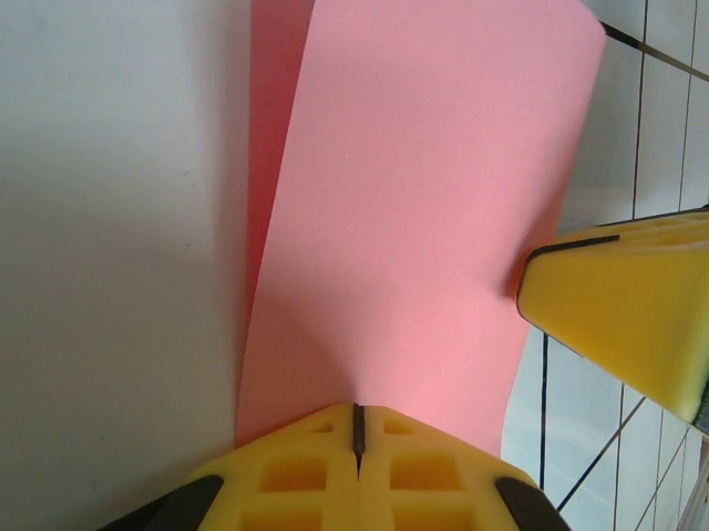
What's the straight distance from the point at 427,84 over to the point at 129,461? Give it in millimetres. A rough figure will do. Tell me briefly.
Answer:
I'd say 95 millimeters.
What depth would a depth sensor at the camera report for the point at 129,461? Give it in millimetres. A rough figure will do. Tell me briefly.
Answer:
It's 66 millimeters away.
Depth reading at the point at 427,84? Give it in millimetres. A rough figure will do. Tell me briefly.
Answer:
The point at 427,84 sits about 102 millimeters away.
